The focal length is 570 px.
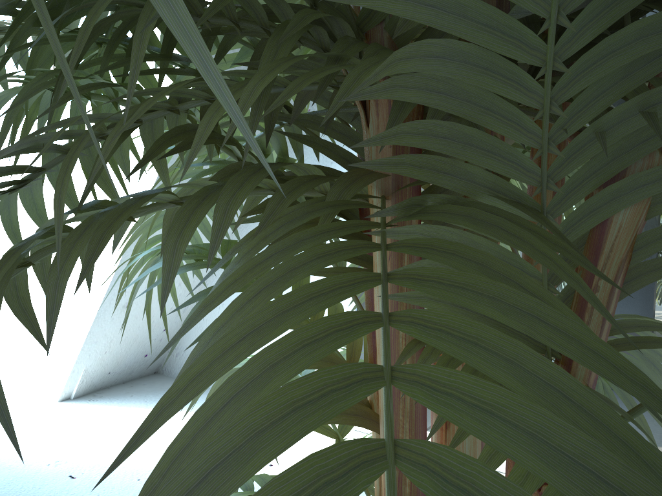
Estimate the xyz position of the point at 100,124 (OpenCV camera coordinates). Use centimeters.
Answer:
(-10, -6, 25)

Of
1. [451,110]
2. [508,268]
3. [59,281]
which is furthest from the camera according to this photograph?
[59,281]

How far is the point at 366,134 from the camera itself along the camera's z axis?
306 mm

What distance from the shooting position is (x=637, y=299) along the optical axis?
1.36m

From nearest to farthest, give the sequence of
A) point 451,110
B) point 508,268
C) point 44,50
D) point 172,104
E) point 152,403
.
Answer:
point 508,268
point 451,110
point 172,104
point 44,50
point 152,403

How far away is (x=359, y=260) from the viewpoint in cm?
35

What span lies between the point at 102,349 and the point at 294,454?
0.85 meters

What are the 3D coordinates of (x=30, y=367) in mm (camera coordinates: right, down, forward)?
(-1158, 459, 2206)

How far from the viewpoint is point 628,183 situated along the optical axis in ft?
0.79

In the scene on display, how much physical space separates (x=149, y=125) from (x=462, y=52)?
0.65 feet

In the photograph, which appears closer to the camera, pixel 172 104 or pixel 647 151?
pixel 647 151

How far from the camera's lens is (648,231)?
0.26 metres

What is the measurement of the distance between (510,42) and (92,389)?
7.57ft

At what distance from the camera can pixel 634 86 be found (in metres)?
0.22

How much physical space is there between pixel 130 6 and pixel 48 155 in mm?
161

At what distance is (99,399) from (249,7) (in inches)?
84.0

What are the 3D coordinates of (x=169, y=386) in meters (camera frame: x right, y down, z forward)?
(-0.64, 0.55, 2.29)

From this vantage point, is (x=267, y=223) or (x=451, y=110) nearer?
(x=451, y=110)

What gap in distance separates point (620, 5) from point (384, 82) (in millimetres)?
83

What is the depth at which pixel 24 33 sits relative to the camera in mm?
364

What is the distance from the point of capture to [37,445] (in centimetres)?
174

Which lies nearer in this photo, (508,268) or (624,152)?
(508,268)

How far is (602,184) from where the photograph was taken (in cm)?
26
